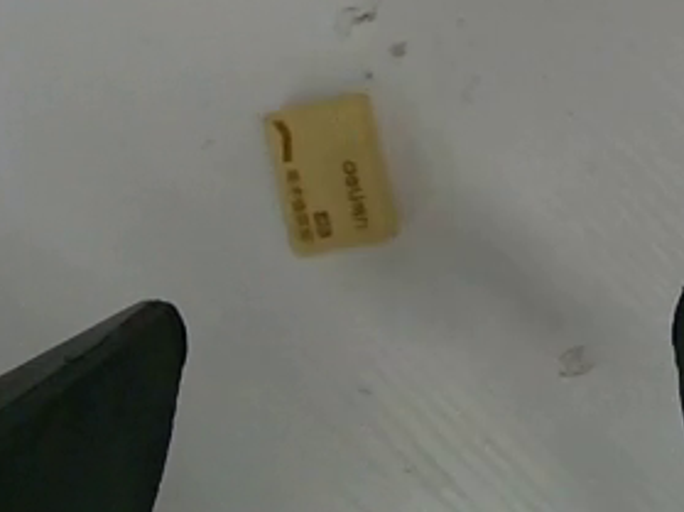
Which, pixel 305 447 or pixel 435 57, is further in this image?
pixel 305 447

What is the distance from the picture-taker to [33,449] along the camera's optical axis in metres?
0.104

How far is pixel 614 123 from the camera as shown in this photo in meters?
0.200

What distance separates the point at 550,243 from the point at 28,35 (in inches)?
5.26

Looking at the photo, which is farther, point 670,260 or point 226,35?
point 226,35

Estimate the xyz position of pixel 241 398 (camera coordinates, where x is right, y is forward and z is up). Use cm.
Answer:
(-2.3, 23.4, -3.3)

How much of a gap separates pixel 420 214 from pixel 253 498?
0.261 ft

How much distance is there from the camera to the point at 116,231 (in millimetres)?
238

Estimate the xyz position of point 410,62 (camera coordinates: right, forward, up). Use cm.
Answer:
(1.5, 21.2, 4.3)

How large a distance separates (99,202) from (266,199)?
4.2 centimetres

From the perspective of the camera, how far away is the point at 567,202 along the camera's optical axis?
0.205 meters

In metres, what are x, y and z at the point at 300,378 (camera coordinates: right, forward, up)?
(-0.009, 0.229, -0.028)

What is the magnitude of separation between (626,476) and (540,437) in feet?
0.067

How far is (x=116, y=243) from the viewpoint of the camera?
239 millimetres

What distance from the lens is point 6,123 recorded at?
24.3 centimetres

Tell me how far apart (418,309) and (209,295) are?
50 mm

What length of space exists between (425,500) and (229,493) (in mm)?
48

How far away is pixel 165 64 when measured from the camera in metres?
0.229

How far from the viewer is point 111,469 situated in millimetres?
125

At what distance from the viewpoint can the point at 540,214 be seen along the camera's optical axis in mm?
207
